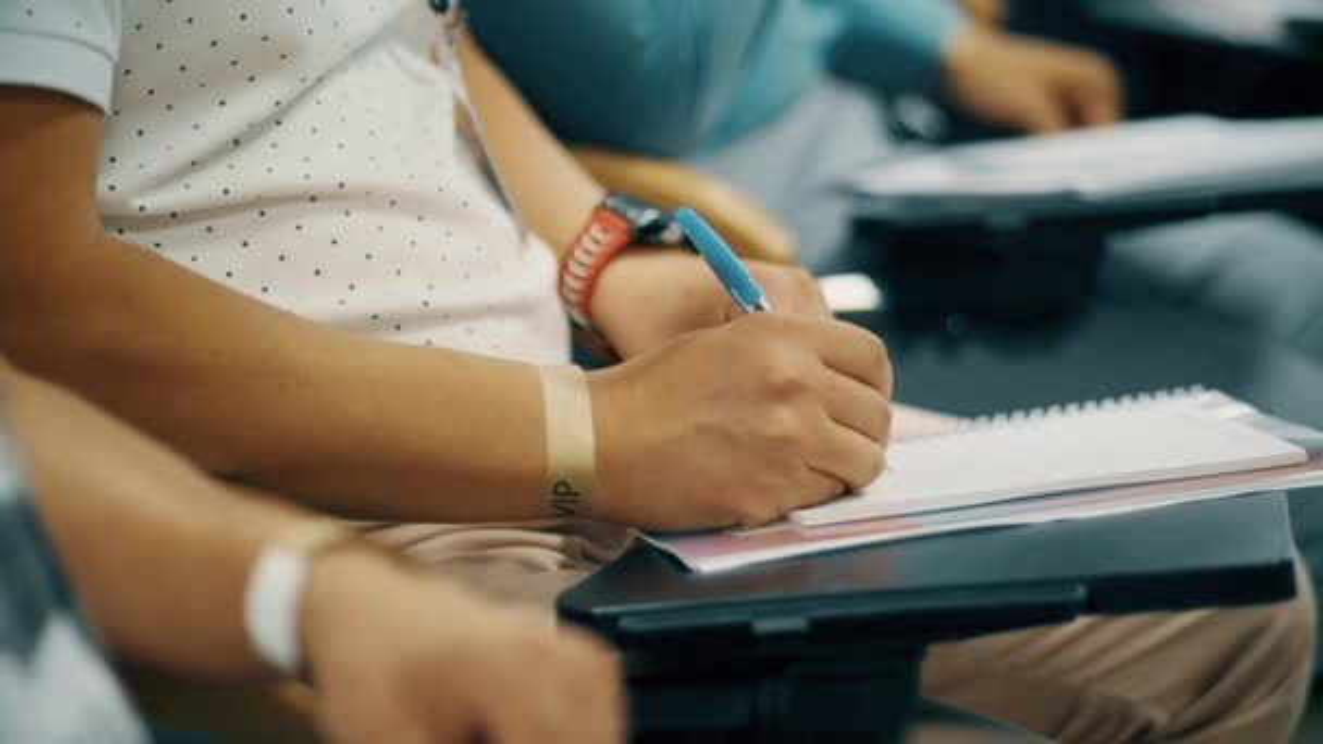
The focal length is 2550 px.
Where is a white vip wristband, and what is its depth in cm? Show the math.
Position in the image: (283, 592)
Endpoints: (264, 660), (310, 521)
Size in the image = √((310 - 264)² + (660 - 521)²) = 146 px
True size ≈ 4.6 cm
Distance = focal length × true size / size in the image = 2550 × 4.6 / 146 = 80.3 cm
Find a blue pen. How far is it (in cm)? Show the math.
Position in the image: (723, 262)
Endpoints: (679, 209), (764, 312)
Size in the image = √((764 - 679)² + (312 - 209)²) = 134 px
True size ≈ 6.0 cm
Distance = focal length × true size / size in the image = 2550 × 6.0 / 134 = 114.2 cm
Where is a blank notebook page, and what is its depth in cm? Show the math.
Position in the image: (1058, 460)
Endpoints: (793, 516), (1302, 451)
Size in the image = √((1302 - 793)² + (516 - 451)²) = 513 px
True size ≈ 21.7 cm
Distance = focal length × true size / size in the image = 2550 × 21.7 / 513 = 107.9 cm
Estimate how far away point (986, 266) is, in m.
1.588
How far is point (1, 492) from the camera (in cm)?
80.2
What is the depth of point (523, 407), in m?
1.038
